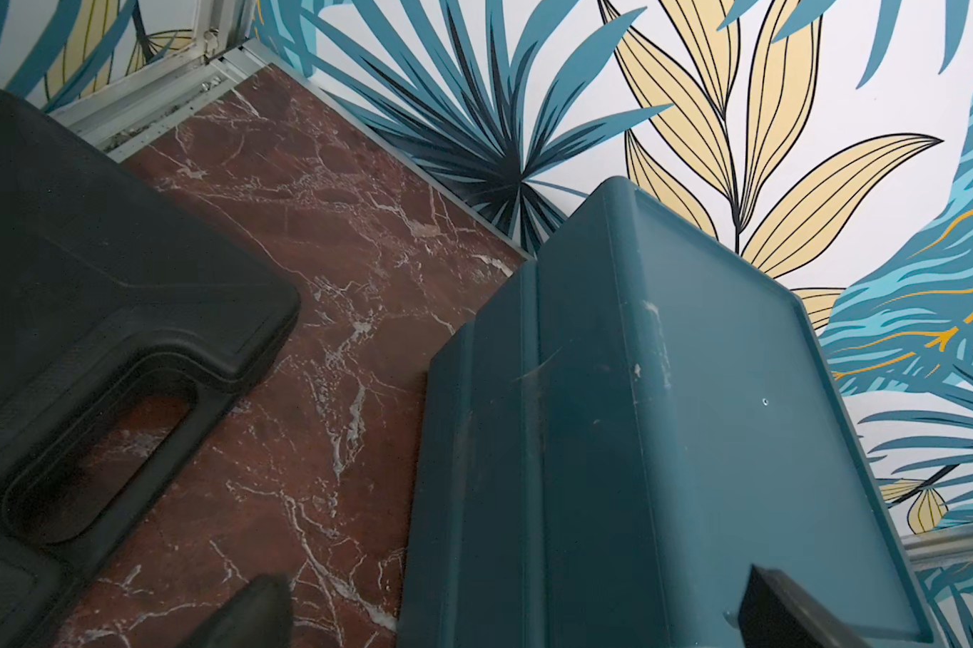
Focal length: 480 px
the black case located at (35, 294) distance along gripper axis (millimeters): 137
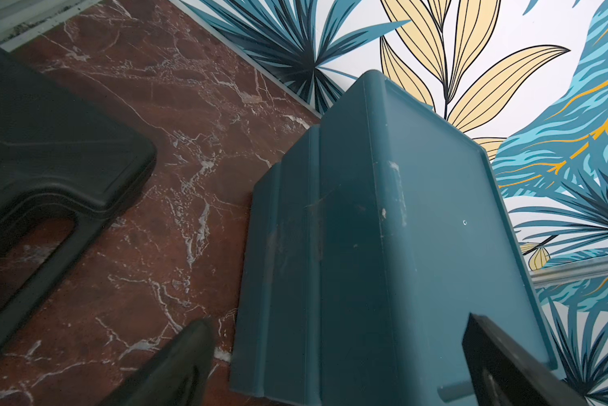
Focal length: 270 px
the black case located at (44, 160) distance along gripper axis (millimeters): 111
